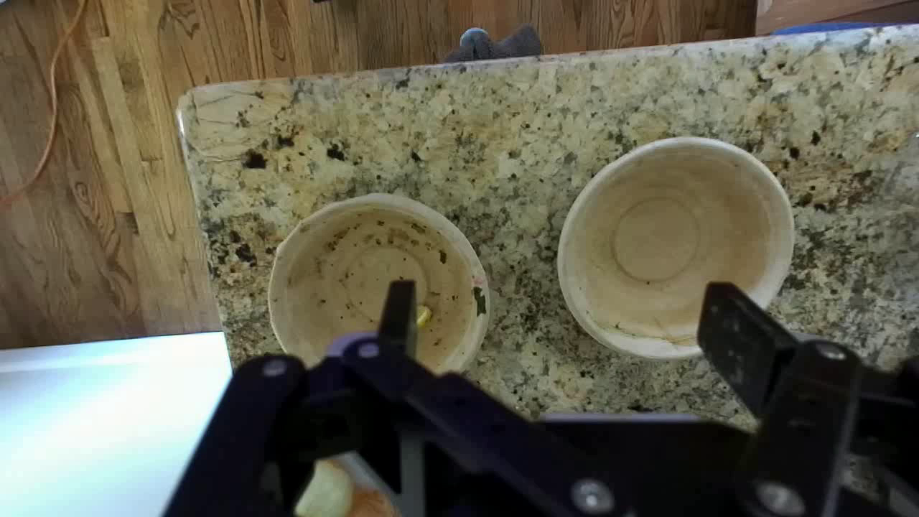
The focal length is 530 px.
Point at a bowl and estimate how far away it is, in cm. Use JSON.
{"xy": [680, 223], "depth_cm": 51.8}
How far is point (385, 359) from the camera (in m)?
0.113
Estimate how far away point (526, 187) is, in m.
0.517
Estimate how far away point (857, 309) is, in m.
0.550
